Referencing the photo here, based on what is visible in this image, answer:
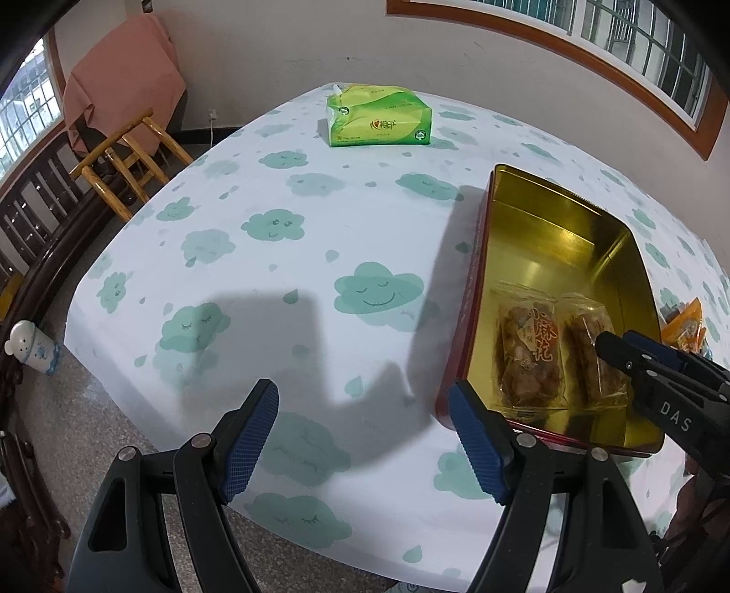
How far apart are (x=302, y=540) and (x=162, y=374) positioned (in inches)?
6.16

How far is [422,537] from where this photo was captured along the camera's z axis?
0.402ft

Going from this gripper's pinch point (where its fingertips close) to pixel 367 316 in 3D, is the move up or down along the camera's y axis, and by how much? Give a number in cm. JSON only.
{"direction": "up", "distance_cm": 3.0}

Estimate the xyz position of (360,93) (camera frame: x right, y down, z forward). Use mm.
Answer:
(-3, -284, 289)

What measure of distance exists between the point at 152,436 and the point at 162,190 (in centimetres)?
33.8

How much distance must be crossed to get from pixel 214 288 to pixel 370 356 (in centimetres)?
14.1

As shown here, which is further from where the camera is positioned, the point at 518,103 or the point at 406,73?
the point at 406,73

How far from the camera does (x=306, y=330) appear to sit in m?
0.193

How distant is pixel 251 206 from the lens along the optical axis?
0.265 m

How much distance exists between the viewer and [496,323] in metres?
0.193

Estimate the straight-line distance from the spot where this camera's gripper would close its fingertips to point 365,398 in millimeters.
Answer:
43

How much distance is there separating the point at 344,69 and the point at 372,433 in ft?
4.742

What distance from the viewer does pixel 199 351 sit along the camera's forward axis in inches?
7.25

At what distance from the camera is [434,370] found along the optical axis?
177mm

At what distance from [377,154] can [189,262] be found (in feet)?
0.815

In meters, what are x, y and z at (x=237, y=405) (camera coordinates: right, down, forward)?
(-0.083, 0.063, 0.165)

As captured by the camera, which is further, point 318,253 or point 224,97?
point 224,97

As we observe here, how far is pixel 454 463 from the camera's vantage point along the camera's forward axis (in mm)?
146

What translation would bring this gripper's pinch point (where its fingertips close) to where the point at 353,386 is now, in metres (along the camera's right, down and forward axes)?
(-0.006, 0.014, 0.042)

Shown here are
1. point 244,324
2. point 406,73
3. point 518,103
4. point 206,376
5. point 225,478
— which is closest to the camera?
point 225,478

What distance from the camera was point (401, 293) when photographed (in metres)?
0.207

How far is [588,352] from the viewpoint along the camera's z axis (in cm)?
16.3

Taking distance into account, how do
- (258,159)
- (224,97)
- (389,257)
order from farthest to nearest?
(224,97), (258,159), (389,257)

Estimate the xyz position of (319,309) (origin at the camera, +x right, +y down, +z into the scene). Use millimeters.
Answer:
(-32, -1, 201)

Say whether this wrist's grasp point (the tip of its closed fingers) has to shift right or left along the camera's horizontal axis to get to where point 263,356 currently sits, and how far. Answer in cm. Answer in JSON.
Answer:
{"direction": "left", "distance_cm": 6.9}

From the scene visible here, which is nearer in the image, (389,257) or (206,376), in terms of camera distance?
(206,376)

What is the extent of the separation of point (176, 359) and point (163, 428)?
0.179ft
